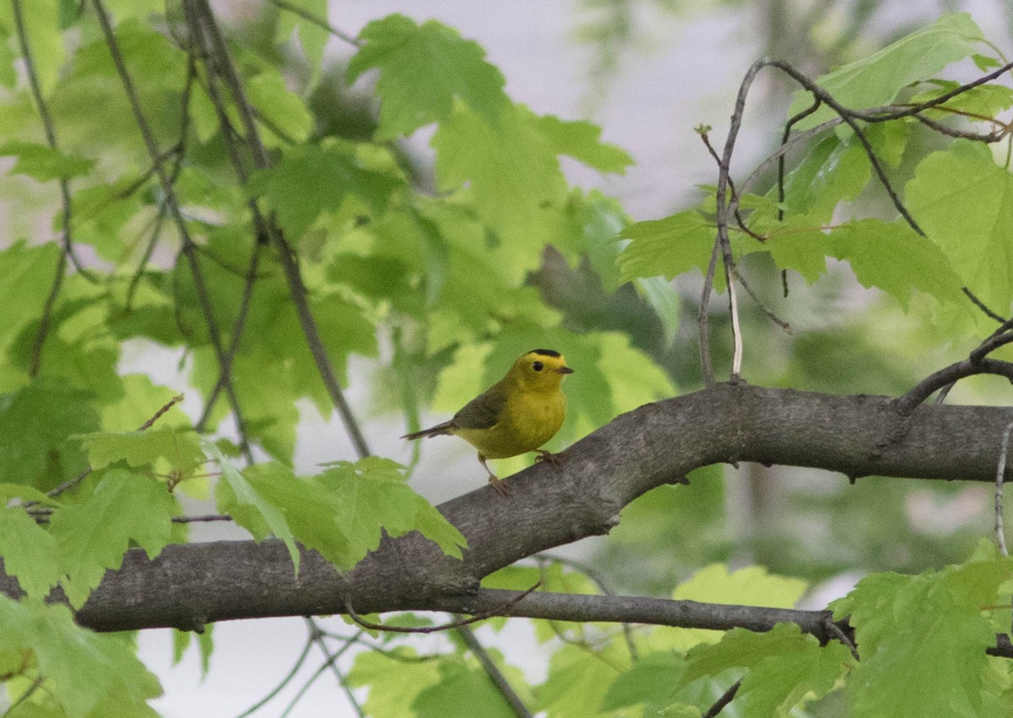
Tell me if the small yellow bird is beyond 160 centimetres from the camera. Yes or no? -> No.
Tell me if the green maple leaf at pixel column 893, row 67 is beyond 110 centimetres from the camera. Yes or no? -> No.
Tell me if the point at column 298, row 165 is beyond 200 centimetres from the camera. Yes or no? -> No.
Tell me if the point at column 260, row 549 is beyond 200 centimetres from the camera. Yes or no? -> No.
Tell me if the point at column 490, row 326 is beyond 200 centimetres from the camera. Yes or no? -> No.
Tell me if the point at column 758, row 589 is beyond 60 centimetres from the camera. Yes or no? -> Yes.
